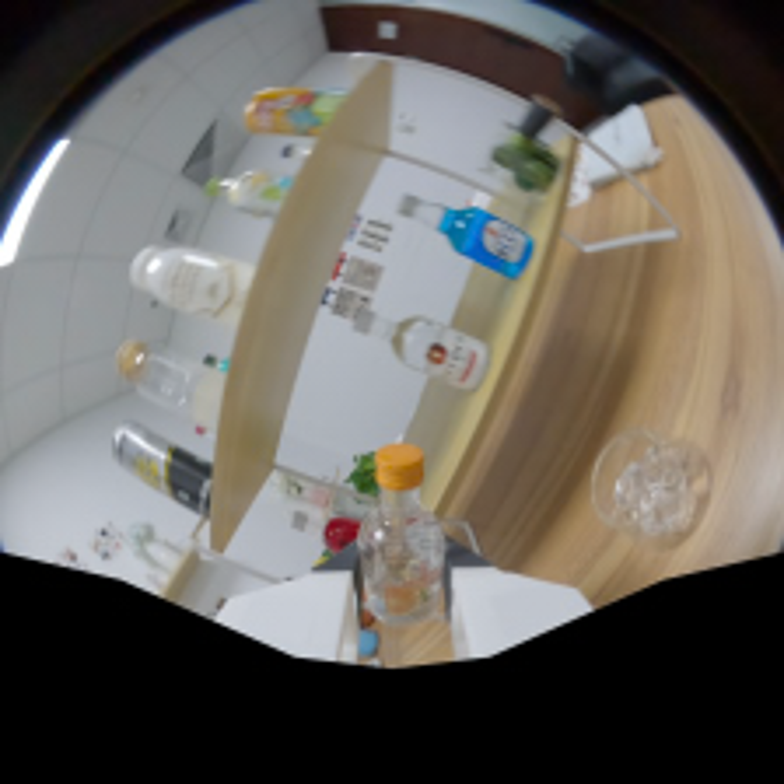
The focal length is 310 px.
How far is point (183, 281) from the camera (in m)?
0.176
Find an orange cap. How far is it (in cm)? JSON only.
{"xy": [404, 470], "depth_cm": 9.3}
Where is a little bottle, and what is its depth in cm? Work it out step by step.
Location: (446, 355)
Edge pixels: (355, 315), (484, 370)
Size in the image = sqrt((484 - 355)^2 + (370 - 315)^2) = 140 px
Actual size: about 9.8 cm
Depth = focal length * actual size / size in the image = 310 * 9.8 / 140 = 21.7 cm
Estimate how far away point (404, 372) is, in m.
2.089
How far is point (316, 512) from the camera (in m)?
1.442
